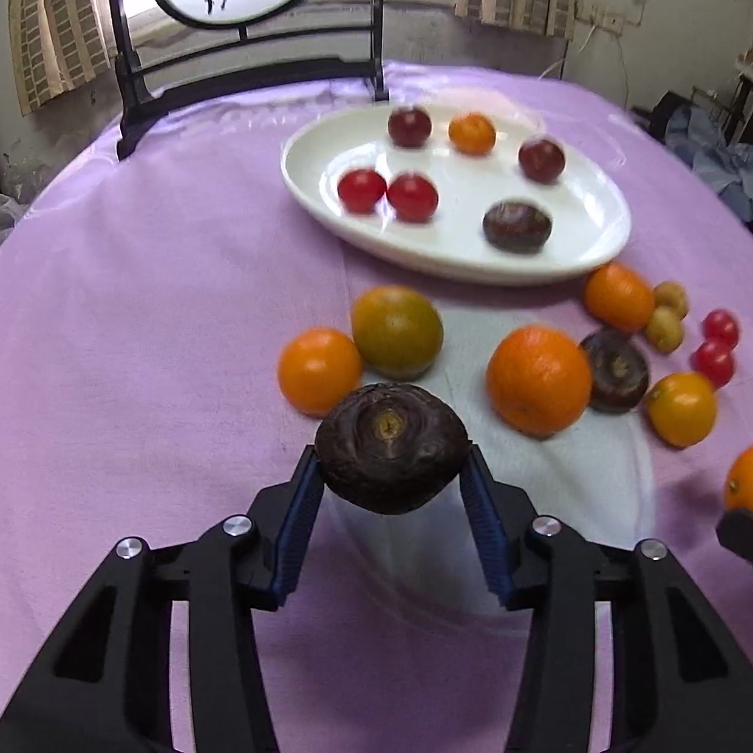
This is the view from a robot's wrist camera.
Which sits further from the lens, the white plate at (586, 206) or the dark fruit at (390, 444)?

The white plate

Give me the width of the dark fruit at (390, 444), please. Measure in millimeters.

43 mm

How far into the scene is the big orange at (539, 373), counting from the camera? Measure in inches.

5.2 in

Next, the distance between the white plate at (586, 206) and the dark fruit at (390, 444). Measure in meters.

0.259 m

